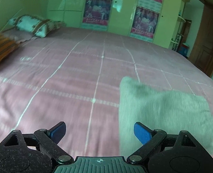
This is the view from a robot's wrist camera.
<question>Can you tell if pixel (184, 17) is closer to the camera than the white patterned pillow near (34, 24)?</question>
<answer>no</answer>
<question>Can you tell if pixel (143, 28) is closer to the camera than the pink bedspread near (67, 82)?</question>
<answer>no</answer>
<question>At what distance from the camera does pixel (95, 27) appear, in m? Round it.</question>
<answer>approximately 1.63 m</answer>
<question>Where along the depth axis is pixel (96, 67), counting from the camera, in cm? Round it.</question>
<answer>approximately 43 cm</answer>
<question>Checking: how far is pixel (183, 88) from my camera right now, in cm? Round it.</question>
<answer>approximately 46 cm</answer>
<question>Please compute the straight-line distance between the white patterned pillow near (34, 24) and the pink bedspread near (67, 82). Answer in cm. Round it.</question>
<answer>approximately 65 cm</answer>
